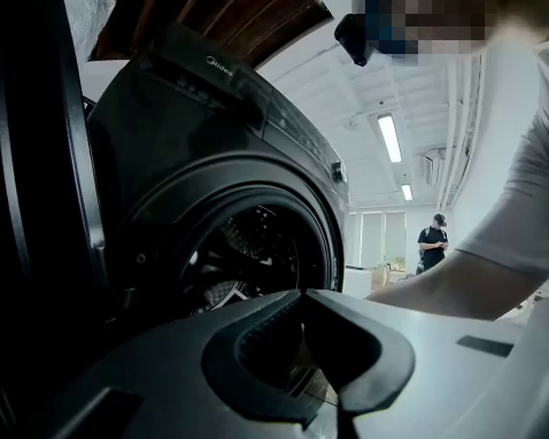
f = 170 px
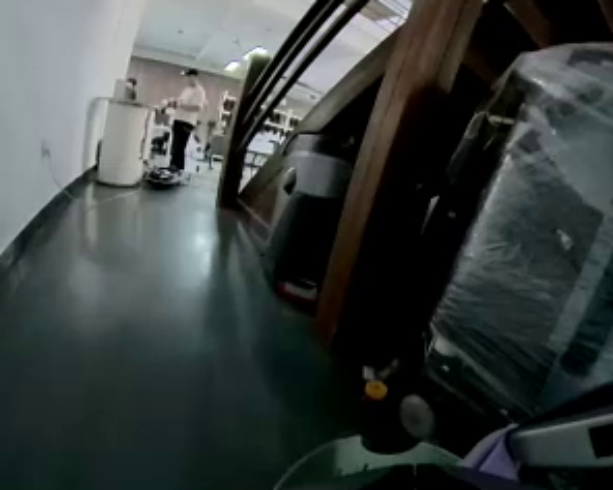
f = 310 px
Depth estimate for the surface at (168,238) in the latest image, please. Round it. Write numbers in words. One hundred ninety centimetres.
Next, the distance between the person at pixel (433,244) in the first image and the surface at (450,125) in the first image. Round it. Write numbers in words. One hundred eighty-six centimetres.
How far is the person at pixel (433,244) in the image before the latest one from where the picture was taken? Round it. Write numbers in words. Two hundred fifteen centimetres.
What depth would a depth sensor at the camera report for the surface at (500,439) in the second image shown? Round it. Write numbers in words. Fifteen centimetres.
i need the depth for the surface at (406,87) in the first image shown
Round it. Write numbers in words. One hundred forty-seven centimetres.
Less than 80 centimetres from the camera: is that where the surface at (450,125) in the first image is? No.
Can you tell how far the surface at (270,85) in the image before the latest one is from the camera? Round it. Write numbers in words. Twenty-eight centimetres.
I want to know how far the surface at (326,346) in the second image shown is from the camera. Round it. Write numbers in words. One hundred ten centimetres.
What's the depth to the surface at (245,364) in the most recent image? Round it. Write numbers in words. Ninety-four centimetres.
